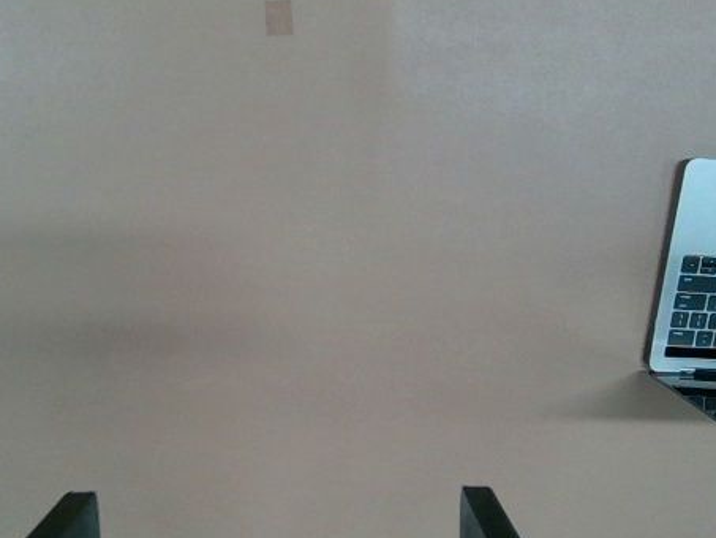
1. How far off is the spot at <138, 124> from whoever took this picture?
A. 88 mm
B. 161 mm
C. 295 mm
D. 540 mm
D
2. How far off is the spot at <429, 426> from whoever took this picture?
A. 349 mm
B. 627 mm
B
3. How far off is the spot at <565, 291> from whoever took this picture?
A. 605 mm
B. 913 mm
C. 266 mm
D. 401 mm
A
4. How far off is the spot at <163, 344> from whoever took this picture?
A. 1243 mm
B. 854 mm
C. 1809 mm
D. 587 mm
D
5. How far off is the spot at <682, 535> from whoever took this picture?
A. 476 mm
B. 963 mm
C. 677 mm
C
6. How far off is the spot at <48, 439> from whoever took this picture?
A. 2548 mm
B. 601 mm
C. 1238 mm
B
